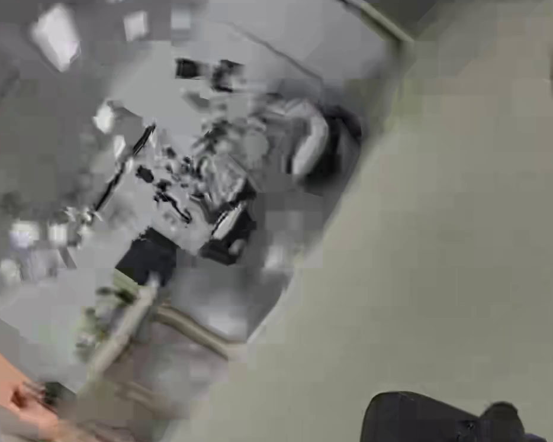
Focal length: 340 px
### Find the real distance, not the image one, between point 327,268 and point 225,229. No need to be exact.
Somewhere around 2.91 metres.

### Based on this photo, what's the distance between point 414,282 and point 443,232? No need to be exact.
About 0.12 metres, straight-line.

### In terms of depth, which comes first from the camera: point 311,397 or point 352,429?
Point 352,429 is closest.

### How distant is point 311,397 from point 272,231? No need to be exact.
Approximately 2.68 metres.

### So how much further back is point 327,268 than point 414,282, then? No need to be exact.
Around 0.34 metres, I think.

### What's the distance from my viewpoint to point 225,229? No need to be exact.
3.79 metres, roughly.

